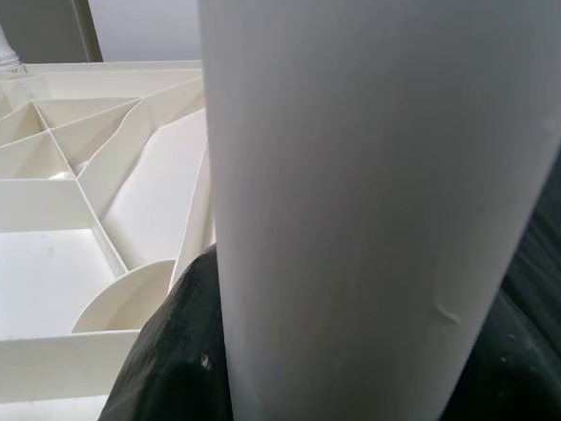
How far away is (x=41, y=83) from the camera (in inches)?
16.68

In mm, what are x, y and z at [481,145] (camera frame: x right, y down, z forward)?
(24, -8, 46)

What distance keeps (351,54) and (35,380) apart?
15.1 cm

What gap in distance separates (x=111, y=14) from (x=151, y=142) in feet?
0.972

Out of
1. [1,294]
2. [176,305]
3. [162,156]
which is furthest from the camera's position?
[162,156]

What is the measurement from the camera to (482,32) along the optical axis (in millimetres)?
40

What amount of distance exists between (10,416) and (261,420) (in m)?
0.117

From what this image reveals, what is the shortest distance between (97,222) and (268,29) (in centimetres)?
19.9

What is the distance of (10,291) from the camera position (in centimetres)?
18.9

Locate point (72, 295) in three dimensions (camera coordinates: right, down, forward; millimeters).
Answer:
(-98, 40, 183)

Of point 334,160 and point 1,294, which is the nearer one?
point 334,160

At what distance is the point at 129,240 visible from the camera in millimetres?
208

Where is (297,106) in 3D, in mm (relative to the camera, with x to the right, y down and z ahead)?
(2, -13, 47)

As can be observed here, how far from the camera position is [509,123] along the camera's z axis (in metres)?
0.045

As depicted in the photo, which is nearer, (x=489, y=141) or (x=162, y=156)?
(x=489, y=141)

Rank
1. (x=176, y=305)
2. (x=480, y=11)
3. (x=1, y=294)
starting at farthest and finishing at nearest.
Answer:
1. (x=1, y=294)
2. (x=176, y=305)
3. (x=480, y=11)

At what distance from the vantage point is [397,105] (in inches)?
1.73

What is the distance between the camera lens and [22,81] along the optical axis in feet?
1.376

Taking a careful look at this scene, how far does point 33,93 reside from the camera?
421 mm

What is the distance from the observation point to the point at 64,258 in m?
0.207

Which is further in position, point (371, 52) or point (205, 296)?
point (205, 296)

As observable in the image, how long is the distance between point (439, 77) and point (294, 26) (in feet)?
0.056

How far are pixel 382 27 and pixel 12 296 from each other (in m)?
0.209
